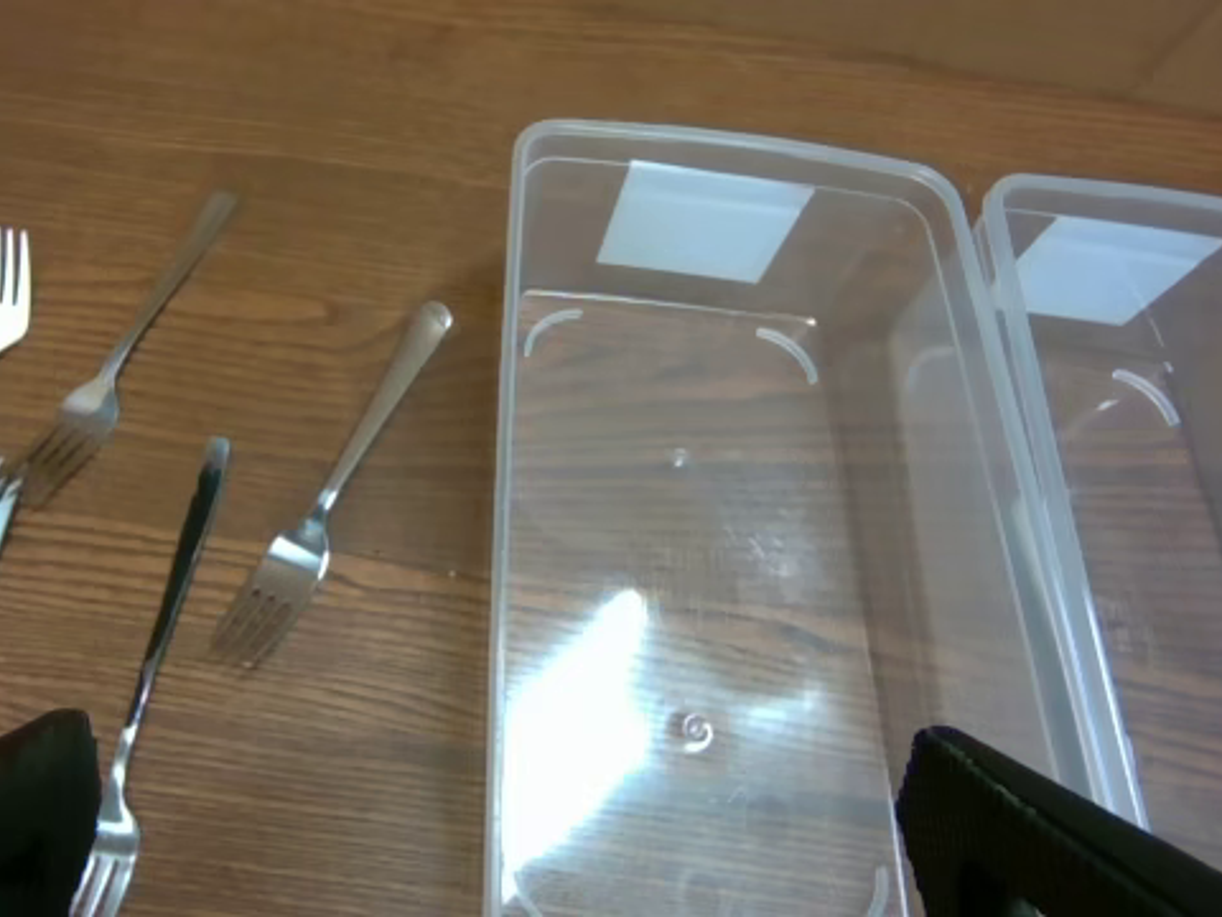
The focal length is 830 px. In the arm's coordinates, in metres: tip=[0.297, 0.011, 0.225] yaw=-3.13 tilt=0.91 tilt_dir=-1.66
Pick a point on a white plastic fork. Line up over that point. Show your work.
White plastic fork: pixel (1, 289)
Spot straight below the gripper: (418, 822)
Offset right in the image ≈ -0.202 m
Offset up in the image ≈ 0.221 m
Image right, in the arm's axes = (cos(yaw), sin(yaw)) = (cos(-3.13), sin(-3.13)) = (-1.000, -0.012)
Image up, in the arm's axes = (-sin(yaw), cos(yaw)) = (0.012, -1.000)
Move = offset right × image right + offset up × image up = -0.202 × (-1.000, -0.012) + 0.221 × (0.012, -1.000) = (0.205, -0.219) m
Target = tip + move = (0.297, 0.011) + (0.205, -0.219) = (0.502, -0.208) m
Length of the move = √(0.205² + (-0.219)²) = 0.300 m
Already lined up (within 0.02 m)? 0.300 ≥ 0.02, so no
